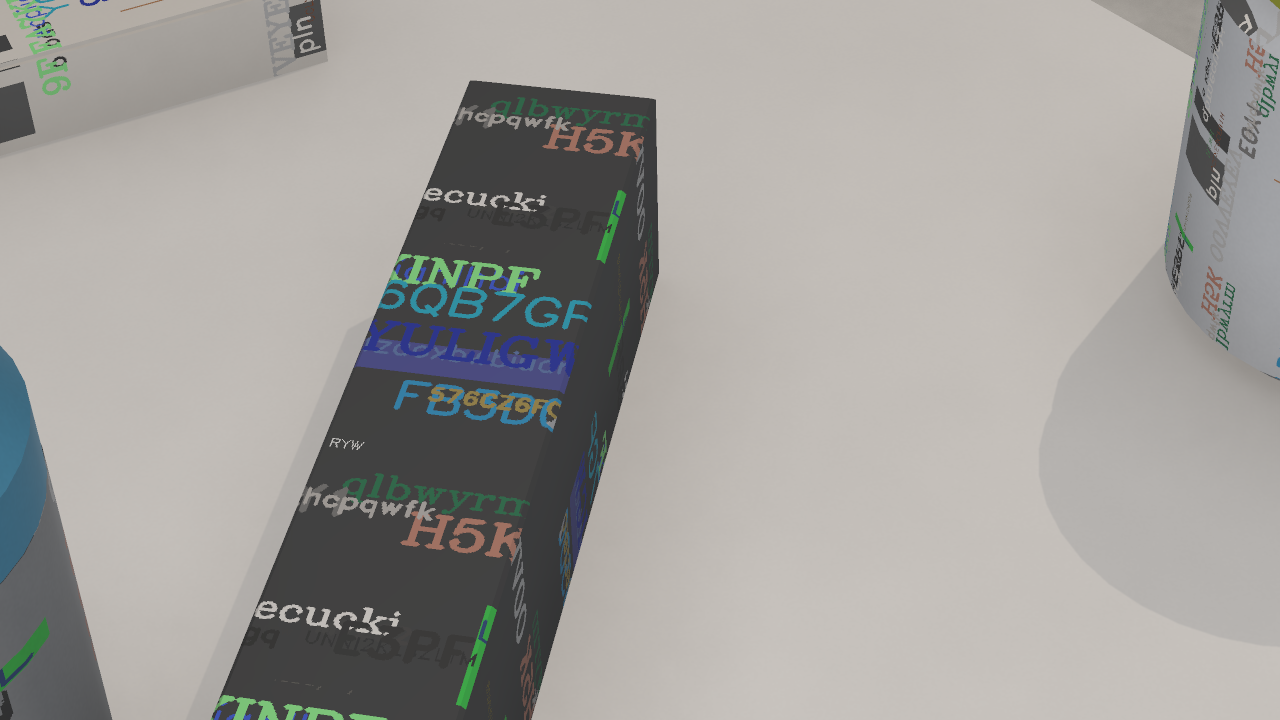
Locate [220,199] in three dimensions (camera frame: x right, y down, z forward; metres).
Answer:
(-0.092, -0.035, 0.544)

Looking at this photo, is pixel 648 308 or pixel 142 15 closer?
pixel 648 308

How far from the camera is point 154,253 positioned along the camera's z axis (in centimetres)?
53.1

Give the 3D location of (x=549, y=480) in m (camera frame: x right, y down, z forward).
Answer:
(-0.016, 0.021, 0.426)

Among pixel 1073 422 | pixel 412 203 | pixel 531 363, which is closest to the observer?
pixel 531 363

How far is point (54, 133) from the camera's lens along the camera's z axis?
56.0 cm

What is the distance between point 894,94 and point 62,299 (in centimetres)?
19.2

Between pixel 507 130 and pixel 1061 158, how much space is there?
136 millimetres

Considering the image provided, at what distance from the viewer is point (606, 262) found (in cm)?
45.7

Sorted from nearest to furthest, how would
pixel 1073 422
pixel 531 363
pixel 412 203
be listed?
pixel 531 363 < pixel 1073 422 < pixel 412 203

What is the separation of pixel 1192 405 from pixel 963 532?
0.059 metres

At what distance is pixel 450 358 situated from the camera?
43.6 cm

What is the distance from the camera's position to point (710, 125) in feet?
1.839

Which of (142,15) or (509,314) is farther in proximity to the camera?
(142,15)

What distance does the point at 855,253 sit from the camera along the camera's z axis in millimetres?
527

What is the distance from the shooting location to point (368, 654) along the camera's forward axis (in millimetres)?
386

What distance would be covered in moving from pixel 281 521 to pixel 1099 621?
0.506ft

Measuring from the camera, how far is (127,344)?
1.674ft

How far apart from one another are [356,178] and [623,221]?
100mm

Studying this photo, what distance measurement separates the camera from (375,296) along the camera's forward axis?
520 millimetres

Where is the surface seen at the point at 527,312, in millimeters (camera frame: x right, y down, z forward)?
(-20, -9, 444)
